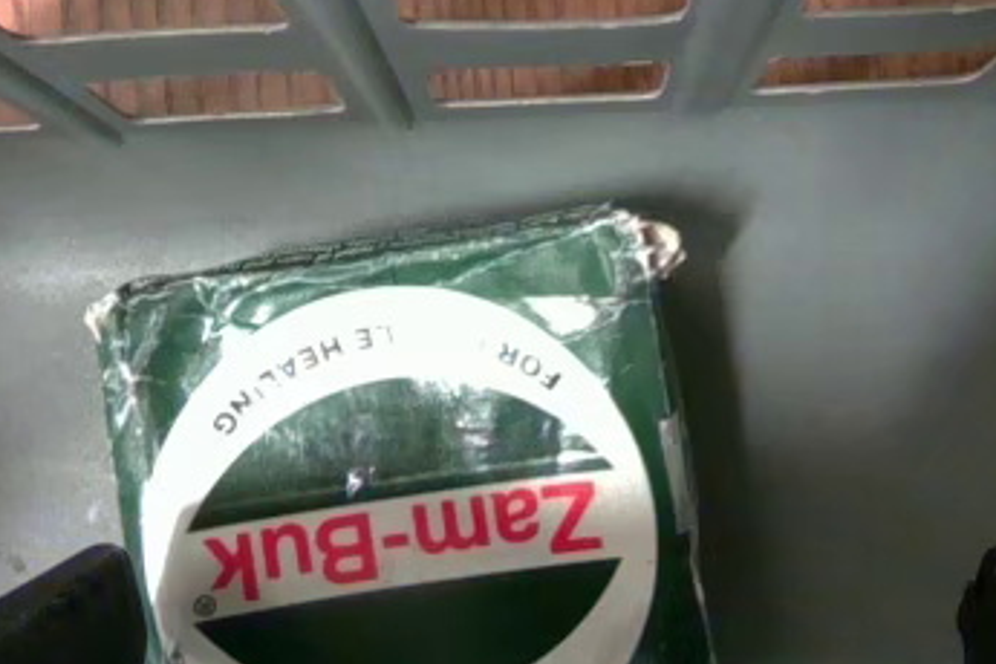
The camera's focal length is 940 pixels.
> On which side, left or right, of the fingers is the dark green Zam-Buk box @ (x=411, y=515)?
1. right 2. left
2. left
> How much reach is still needed along the approach axis to get level with the dark green Zam-Buk box @ (x=411, y=515), in cm?
0.9 centimetres
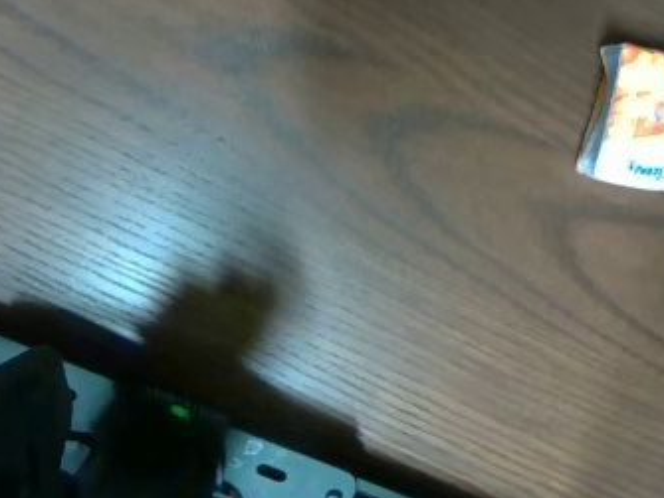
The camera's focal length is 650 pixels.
> On which side, left or right, of the fingers is the crinkled packet @ (x=653, y=82)?
1. left 2. right
2. right
> How much reach is still needed along the approach axis to get level with the crinkled packet @ (x=653, y=82)?
1. 24.7 centimetres 2. 12.0 centimetres 3. 5.9 centimetres
1. 24.7 centimetres
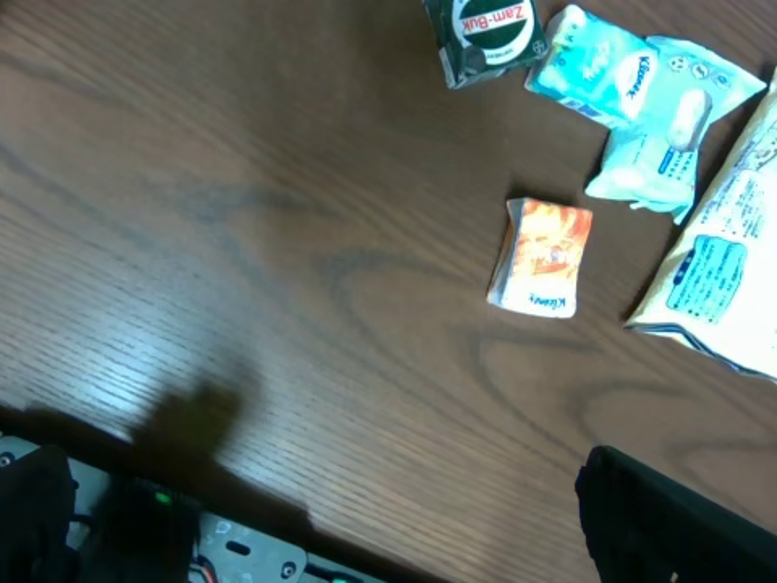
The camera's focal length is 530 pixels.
> On which side, left or right, of the fingers is the dark green Zam-Buk box @ (x=491, y=42)?
1. left 2. right
2. right
> How much reach is still needed along the approach axis to get level with the dark green Zam-Buk box @ (x=491, y=42)?
1. 29.4 centimetres 2. 52.7 centimetres
1. 29.4 centimetres
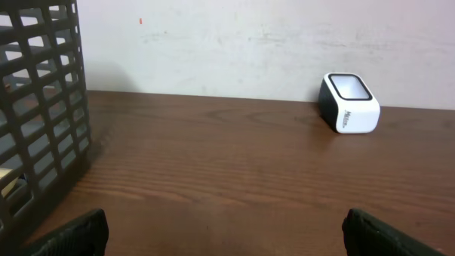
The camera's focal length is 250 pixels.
> On which side, left or right, of the fingers is the small white box @ (x=348, y=102)?
1. left 2. right
2. right
> How much reach is still needed along the approach axis to get level with the small white box @ (x=348, y=102)?
1. 53.0 centimetres 2. 37.4 centimetres
2. 37.4 centimetres
